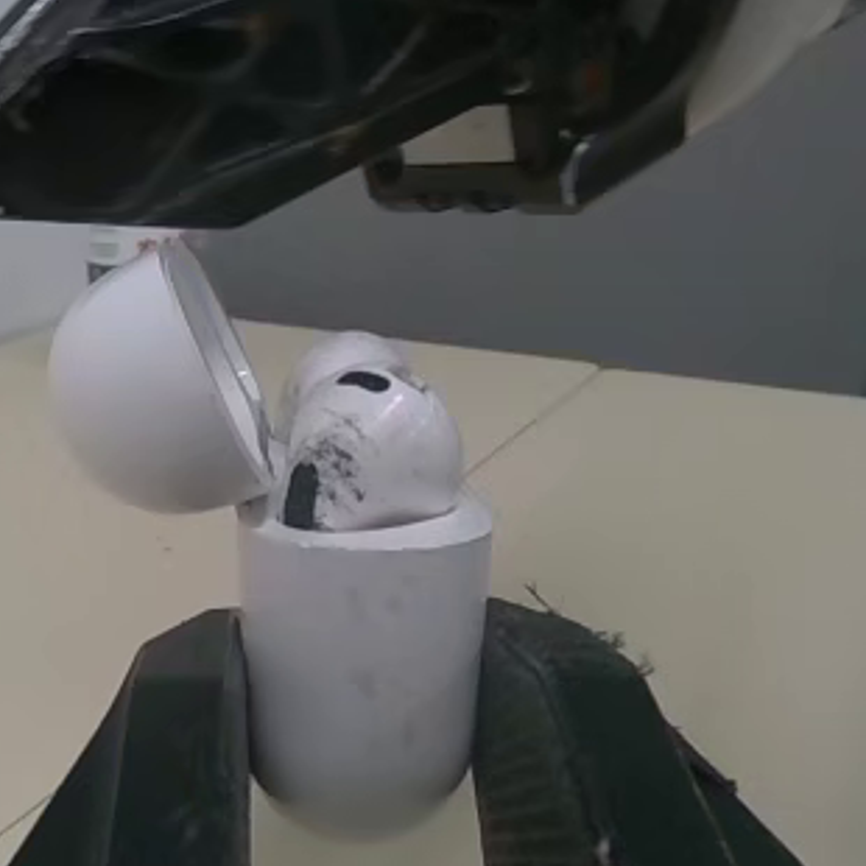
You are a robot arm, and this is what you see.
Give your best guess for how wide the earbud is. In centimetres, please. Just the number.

1.3

